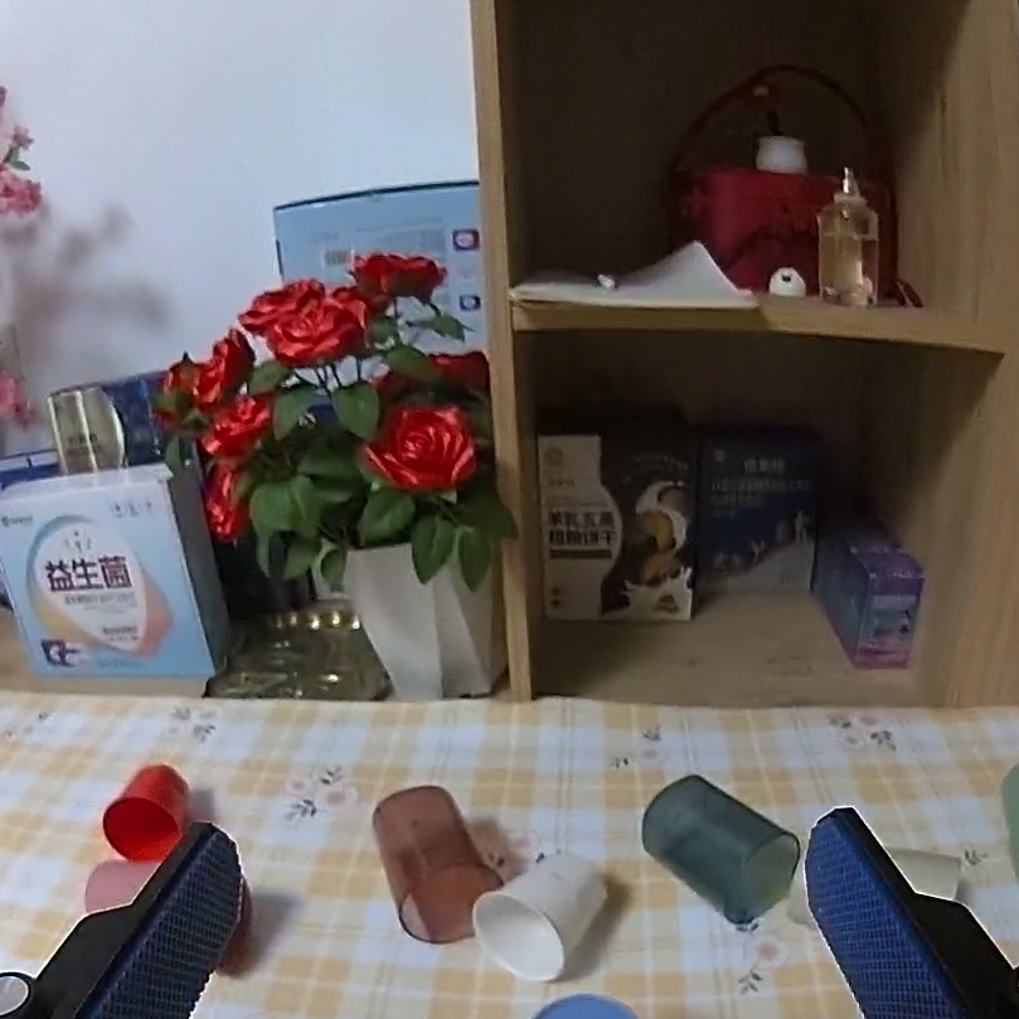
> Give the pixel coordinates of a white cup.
(543, 916)
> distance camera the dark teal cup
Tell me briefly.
Somewhere near 18.3 inches.
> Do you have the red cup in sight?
yep
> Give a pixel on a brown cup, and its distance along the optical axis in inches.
(432, 862), 17.9 inches
